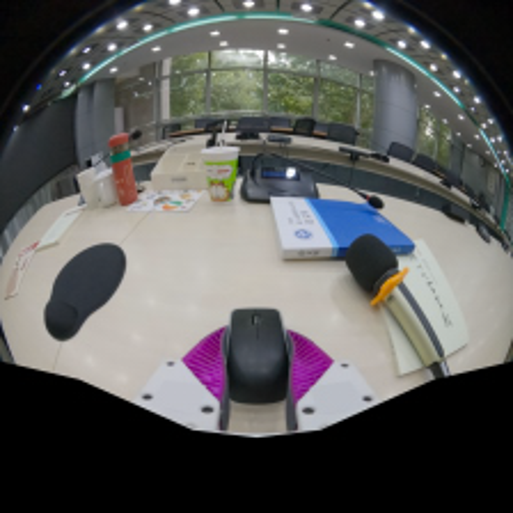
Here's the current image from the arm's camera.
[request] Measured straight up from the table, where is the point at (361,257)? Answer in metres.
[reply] 0.058 m
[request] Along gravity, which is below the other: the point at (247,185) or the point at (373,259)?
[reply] the point at (247,185)
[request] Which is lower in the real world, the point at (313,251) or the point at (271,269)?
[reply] the point at (271,269)
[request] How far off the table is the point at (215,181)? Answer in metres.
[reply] 0.065 m
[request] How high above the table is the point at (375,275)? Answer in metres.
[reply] 0.052 m
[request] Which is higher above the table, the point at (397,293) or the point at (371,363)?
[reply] the point at (397,293)
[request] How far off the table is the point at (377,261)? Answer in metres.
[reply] 0.066 m
